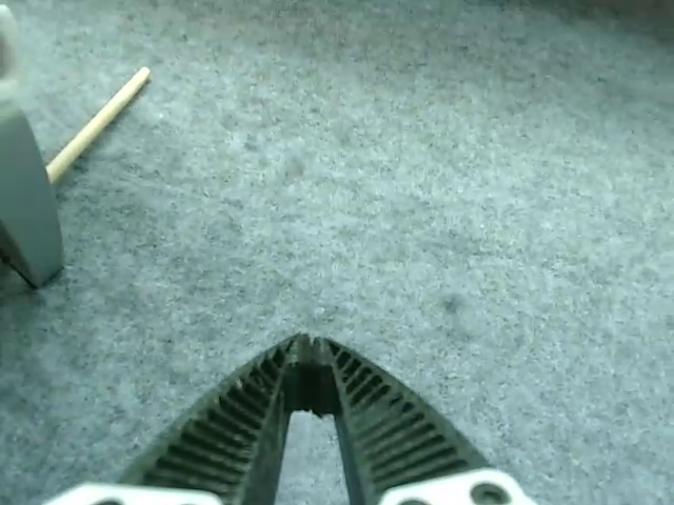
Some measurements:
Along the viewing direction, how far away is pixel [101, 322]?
Roughly 6.5 inches from the viewpoint.
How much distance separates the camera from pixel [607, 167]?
10.0 inches, roughly.
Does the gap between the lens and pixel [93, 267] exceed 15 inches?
Nope.
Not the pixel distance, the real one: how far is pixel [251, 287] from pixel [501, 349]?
They're about 4.1 inches apart.
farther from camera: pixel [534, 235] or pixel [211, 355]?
The farther one is pixel [534, 235].
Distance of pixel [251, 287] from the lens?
The camera is 7.2 inches from pixel [251, 287].
